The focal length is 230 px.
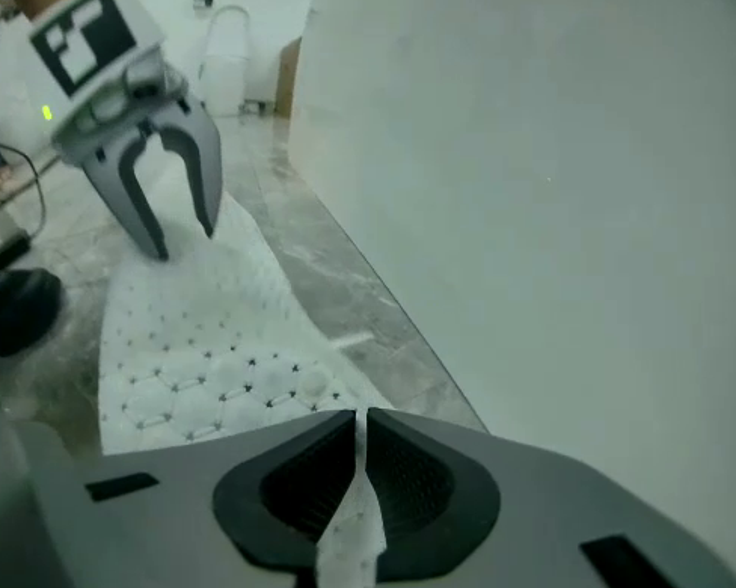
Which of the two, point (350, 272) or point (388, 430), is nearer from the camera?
point (388, 430)

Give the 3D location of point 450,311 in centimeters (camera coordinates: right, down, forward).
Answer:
(8.3, 1.8, 22.5)

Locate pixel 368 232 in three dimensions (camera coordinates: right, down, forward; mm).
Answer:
(1, -90, 329)

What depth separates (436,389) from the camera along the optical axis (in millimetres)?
224

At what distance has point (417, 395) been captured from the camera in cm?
21.4

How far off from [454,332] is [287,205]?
1.233 feet

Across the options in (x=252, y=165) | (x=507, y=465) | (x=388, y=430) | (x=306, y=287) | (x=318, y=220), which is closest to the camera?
(x=507, y=465)

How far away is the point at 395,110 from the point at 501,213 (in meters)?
0.184

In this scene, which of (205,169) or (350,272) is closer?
(205,169)

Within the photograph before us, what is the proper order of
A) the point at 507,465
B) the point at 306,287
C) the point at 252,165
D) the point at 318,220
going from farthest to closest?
the point at 252,165 > the point at 318,220 > the point at 306,287 > the point at 507,465

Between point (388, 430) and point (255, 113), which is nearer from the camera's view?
point (388, 430)

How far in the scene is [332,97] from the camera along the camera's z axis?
1.130 feet

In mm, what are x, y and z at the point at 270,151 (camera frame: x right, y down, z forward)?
(-329, -488, 669)

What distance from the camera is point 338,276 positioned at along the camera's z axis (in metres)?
0.305

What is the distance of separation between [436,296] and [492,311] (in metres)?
0.065

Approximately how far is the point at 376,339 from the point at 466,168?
19.3cm

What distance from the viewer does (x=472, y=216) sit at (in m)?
0.185

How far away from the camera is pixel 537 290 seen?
0.147 metres

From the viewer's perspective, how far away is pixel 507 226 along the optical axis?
0.523 feet

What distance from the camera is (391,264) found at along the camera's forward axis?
29.7cm

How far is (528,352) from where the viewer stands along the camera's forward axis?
0.158 m

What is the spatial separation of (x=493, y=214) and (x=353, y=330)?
0.586ft

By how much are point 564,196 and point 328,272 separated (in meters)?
0.266
